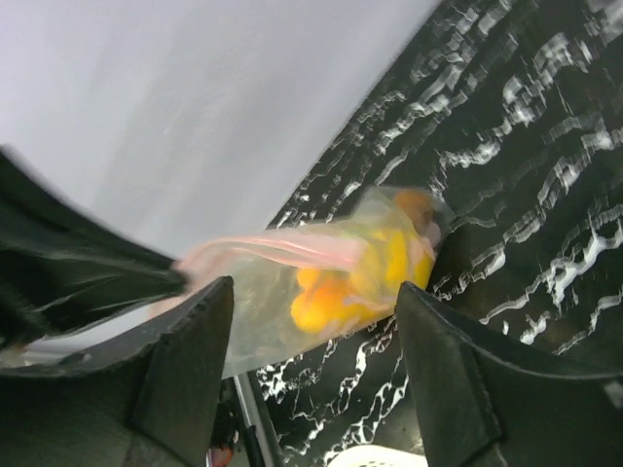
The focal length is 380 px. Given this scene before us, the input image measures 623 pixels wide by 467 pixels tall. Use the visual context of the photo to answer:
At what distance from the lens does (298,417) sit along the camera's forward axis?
49.4 cm

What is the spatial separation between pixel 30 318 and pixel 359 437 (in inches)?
13.58

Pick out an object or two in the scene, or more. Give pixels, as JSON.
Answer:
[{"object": "bag", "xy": [264, 293]}]

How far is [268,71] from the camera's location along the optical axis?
582 millimetres

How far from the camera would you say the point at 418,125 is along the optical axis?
0.50m

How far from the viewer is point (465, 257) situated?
396mm

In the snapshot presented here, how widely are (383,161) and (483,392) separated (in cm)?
48.0

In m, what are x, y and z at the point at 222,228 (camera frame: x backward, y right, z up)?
(-0.734, -0.179, 0.018)

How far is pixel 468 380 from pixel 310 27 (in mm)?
596

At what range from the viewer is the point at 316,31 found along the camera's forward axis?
570 millimetres

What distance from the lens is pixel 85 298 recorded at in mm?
215

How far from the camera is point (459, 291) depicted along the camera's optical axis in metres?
0.39

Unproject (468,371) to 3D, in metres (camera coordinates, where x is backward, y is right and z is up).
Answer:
(-0.076, 0.031, -0.027)

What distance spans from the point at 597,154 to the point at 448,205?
14.4 cm

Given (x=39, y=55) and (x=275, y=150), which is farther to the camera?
(x=275, y=150)

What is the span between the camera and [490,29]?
462 millimetres

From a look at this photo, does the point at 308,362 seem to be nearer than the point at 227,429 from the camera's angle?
Yes

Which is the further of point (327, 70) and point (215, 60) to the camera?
point (327, 70)
